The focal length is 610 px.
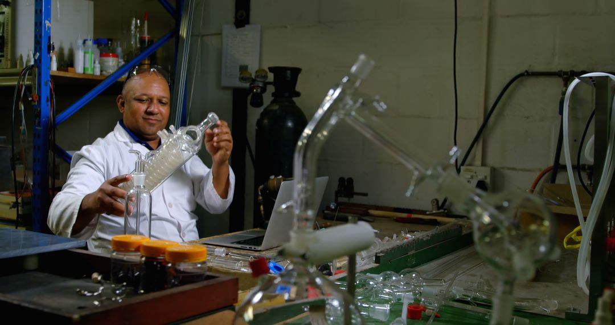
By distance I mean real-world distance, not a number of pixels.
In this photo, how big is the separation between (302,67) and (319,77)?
12 centimetres

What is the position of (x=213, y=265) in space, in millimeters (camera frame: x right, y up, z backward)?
(-268, -294, -1749)

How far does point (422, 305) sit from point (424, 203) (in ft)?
5.34

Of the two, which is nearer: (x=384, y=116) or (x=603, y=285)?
(x=603, y=285)

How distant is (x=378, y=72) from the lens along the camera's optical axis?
3.16 m

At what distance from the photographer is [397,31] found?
310cm

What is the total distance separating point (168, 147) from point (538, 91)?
66.9 inches

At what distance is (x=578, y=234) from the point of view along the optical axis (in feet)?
7.55

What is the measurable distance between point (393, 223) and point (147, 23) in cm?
199

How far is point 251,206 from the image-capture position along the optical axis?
3.53 meters

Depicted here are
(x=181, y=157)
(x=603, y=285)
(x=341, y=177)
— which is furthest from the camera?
(x=341, y=177)

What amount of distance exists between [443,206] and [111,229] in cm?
157

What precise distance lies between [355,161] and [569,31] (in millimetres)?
1195

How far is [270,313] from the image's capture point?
0.93 m

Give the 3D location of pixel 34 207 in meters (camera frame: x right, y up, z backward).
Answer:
(-1.17, -0.19, -2.61)

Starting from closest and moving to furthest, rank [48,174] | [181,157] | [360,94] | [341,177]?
[360,94]
[181,157]
[48,174]
[341,177]

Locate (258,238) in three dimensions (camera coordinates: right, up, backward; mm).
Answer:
(-177, -275, -2227)

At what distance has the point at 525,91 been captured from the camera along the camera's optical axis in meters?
2.83

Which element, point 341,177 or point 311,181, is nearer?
point 311,181

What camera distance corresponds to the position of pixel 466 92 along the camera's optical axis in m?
2.95

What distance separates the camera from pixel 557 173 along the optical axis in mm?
2754

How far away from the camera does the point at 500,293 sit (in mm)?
757

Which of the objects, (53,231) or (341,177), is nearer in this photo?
(53,231)
